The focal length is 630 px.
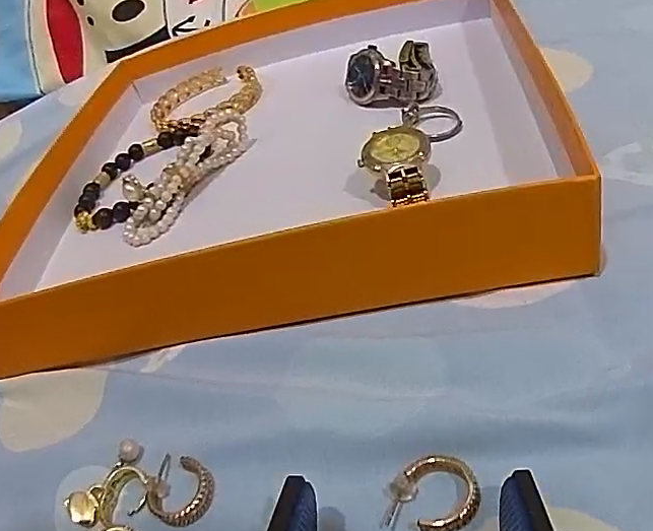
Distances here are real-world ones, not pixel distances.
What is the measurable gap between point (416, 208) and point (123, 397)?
10.3 cm

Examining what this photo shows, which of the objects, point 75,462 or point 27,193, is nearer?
point 75,462

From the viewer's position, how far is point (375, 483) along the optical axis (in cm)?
13.4

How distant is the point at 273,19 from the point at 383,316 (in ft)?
0.71

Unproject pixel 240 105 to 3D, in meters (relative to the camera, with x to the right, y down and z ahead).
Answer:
(-0.043, -0.078, 0.299)

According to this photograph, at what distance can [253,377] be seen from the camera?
169mm

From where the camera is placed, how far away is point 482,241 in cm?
15.4

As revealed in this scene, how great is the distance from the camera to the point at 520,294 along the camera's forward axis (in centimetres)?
16.1

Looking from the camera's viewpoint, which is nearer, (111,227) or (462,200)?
(462,200)

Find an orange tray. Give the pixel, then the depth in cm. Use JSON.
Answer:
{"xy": [292, 278], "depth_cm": 16.6}

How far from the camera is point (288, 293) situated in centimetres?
17.0

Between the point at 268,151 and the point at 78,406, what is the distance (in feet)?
0.43

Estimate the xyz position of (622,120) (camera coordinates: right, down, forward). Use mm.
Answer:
(106, -56, 209)

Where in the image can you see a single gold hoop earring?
(435, 493)

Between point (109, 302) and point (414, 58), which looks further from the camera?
point (414, 58)

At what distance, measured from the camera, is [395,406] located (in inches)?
5.82

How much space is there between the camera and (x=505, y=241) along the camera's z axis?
0.15 meters

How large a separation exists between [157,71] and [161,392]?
22.9 cm

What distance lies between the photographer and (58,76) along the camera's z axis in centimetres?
50.0
